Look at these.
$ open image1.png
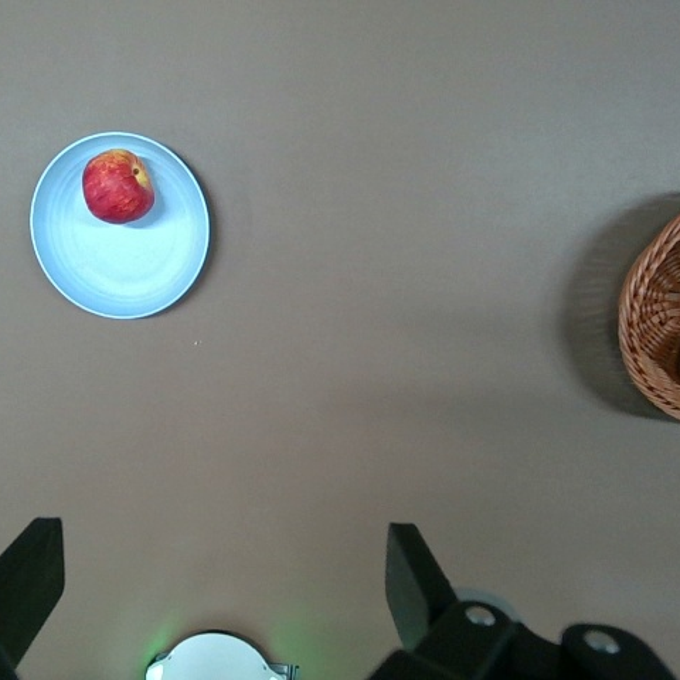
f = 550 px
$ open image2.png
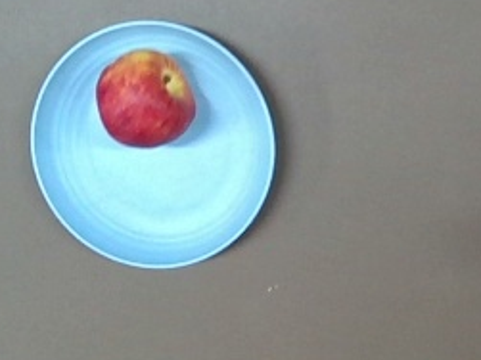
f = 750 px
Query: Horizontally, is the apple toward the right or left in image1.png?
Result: left
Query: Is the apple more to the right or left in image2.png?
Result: left
